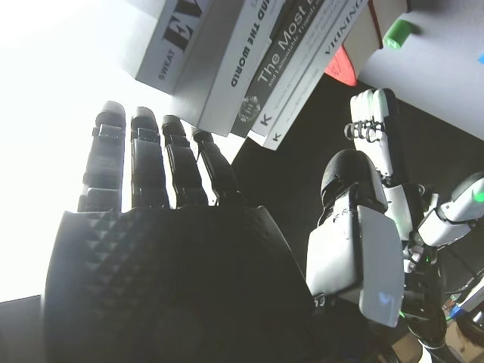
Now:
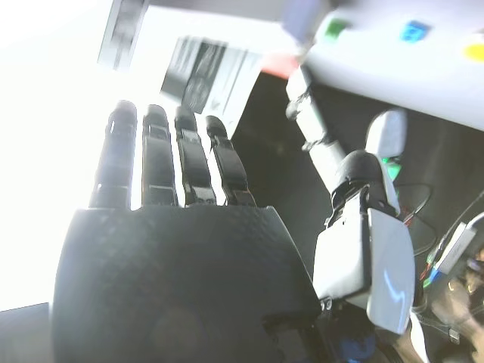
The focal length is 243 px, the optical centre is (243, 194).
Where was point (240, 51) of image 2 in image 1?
[306, 57]
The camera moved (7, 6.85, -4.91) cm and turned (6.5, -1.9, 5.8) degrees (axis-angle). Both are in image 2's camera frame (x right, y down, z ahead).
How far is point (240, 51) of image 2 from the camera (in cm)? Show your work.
In image 1: (306, 57)
Lens distortion: small
With the camera's turn undone = (306, 57) rotated by (-6.5, 1.9, -5.8) degrees = (299, 85)
Disparity in x = 299 − 240 = 59 px
Pixels from centre = 299 − 243 = 56 px
Depth = (focal length × move right − pixels from centre × move ahead) / disparity = (243 × 7 − 56 × (-4.91)) / 59 = (1701 − (-274.96)) / 59 = 1975.96 / 59 = 33.5 cm
